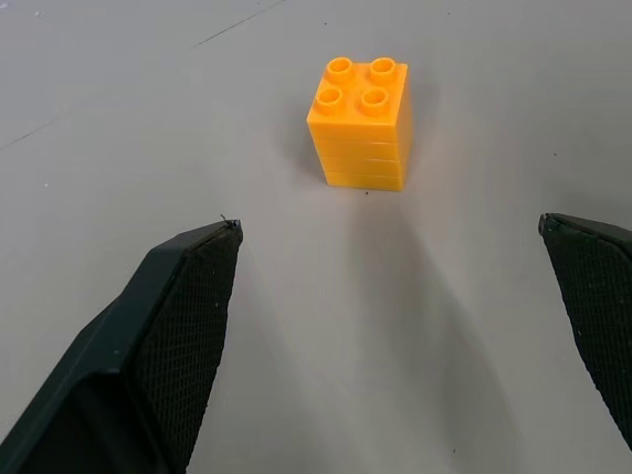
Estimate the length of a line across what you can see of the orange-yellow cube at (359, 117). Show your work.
Physical size ~ 4.6 cm
Edge pixels: (358, 187), (361, 63)
Size in pixels = sqrt((361 - 358)**2 + (187 - 63)**2) = 124 px
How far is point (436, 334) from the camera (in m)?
0.135
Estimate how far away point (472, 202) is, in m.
0.162
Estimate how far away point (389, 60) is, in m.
0.155
